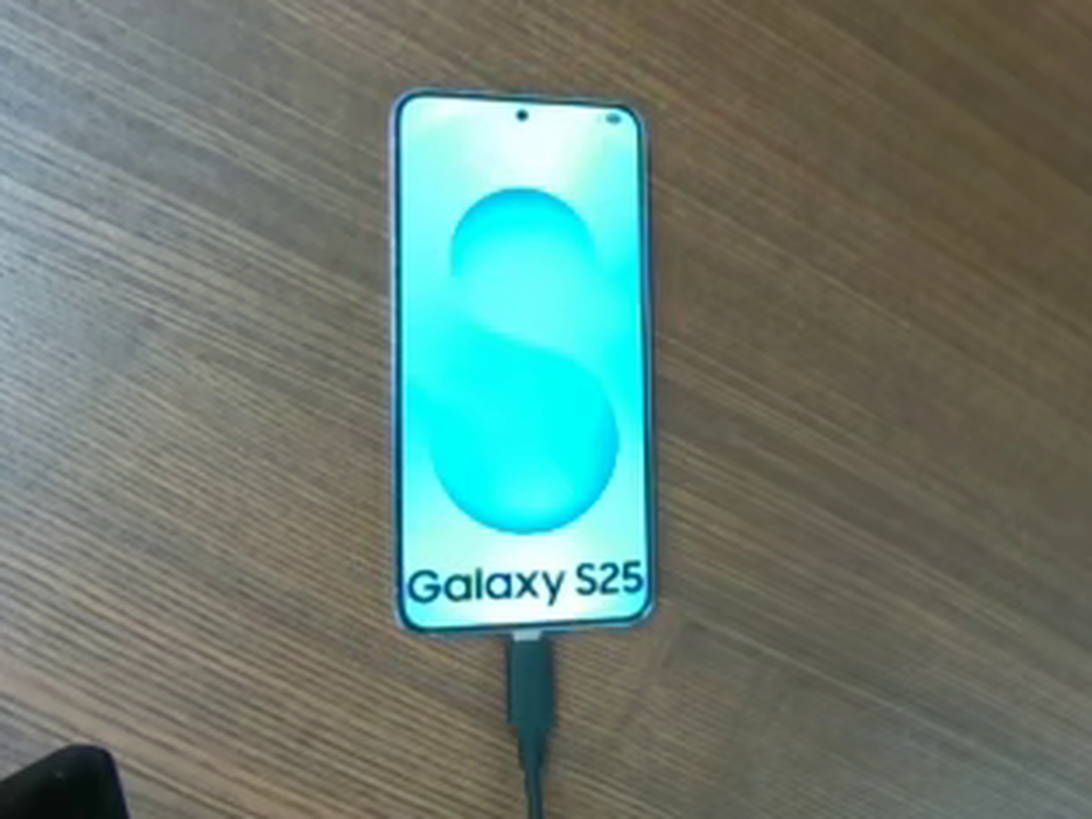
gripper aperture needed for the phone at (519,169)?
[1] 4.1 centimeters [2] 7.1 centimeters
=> 2
